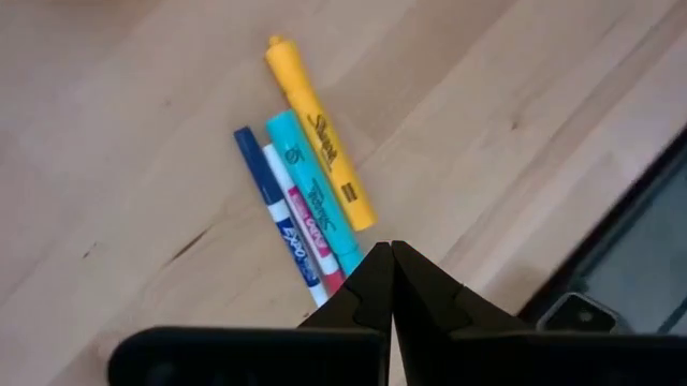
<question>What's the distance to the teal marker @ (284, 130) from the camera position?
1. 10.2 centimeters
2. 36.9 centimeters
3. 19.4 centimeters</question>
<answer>3. 19.4 centimeters</answer>
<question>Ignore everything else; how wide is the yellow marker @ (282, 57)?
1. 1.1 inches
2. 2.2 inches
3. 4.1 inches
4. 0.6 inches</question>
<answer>4. 0.6 inches</answer>
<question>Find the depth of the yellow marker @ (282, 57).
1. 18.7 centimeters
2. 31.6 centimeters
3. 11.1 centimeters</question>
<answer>1. 18.7 centimeters</answer>
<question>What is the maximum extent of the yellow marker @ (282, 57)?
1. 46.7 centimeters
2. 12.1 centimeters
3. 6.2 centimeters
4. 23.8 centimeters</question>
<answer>2. 12.1 centimeters</answer>
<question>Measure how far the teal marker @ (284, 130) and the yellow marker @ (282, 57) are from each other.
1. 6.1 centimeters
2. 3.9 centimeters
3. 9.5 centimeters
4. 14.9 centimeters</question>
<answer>2. 3.9 centimeters</answer>
